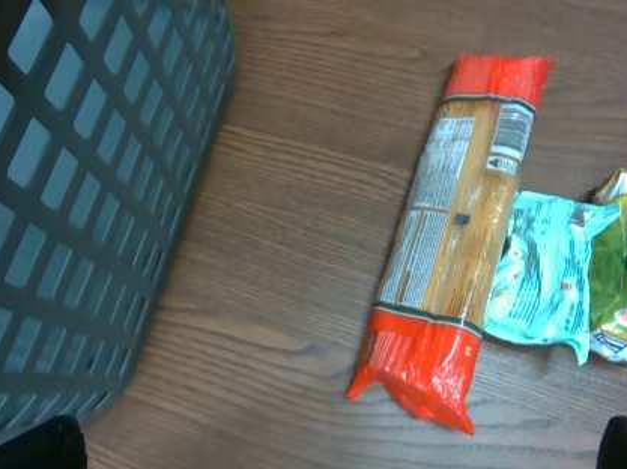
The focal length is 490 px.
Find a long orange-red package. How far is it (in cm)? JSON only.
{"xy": [423, 338], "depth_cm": 33.0}
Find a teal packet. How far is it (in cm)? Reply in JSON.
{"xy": [536, 313], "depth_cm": 33.8}
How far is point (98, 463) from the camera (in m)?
0.356
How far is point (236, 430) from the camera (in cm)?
35.6
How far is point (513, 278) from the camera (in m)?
0.351
